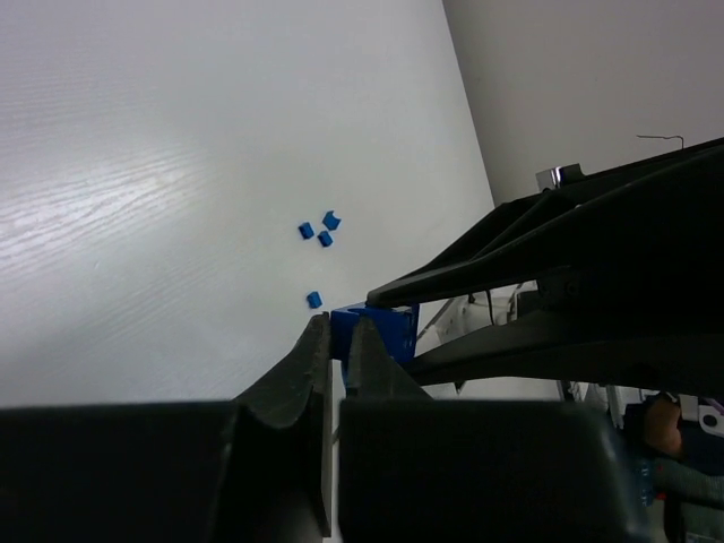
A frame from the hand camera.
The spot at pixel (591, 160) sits 0.802 meters from the camera.
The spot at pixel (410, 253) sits 0.626 meters from the camera.
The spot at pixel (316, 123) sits 0.494 meters from the camera.
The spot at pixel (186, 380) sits 0.357 meters from the camera.
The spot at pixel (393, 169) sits 0.607 meters from the camera.
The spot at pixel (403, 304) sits 0.153 meters from the camera.
